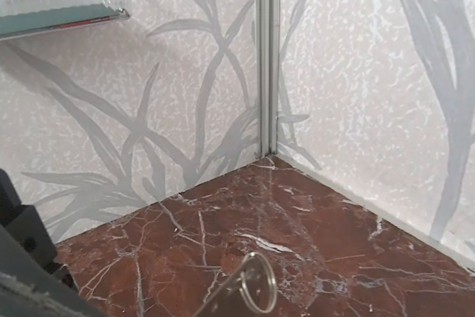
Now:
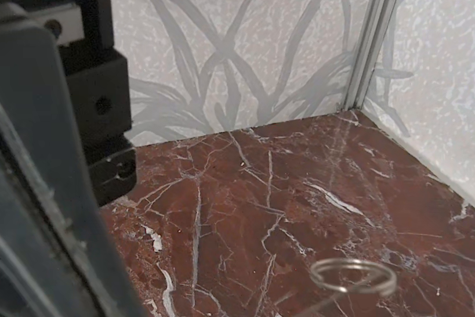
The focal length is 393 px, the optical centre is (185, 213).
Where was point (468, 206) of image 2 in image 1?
[382, 221]
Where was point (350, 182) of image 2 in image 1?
[276, 223]
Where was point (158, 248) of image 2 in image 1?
out of view
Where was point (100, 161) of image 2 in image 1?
moved
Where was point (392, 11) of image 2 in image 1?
[279, 67]
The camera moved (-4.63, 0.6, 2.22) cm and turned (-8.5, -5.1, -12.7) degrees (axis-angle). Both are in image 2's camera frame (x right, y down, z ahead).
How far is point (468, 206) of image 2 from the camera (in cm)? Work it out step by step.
Match in image 1: (382, 221)
Lens distortion: small
With the camera's turn undone = (382, 221) rotated by (8.5, 5.1, 12.7) degrees = (427, 211)
Disparity in x = 427 - 468 = -41 px
Pixels from centre = 427 - 185 = 242 px
Depth = (focal length · move right - pixels from centre · move ahead) / disparity = (393 · (-4.63) - 242 · 2.22) / (-41) = (-1819.59 - 537.24) / (-41) = -2356.83 / (-41) = 57.5 cm
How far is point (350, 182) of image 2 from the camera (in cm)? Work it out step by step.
Match in image 1: (276, 223)
Lens distortion: small
With the camera's turn undone = (276, 223) rotated by (8.5, 5.1, 12.7) degrees = (316, 189)
Disparity in x = 316 - 350 = -34 px
Pixels from centre = 316 - 185 = 131 px
Depth = (focal length · move right - pixels from centre · move ahead) / disparity = (393 · (-4.63) - 131 · 2.22) / (-34) = (-1819.59 - 290.82) / (-34) = -2110.41 / (-34) = 62.1 cm
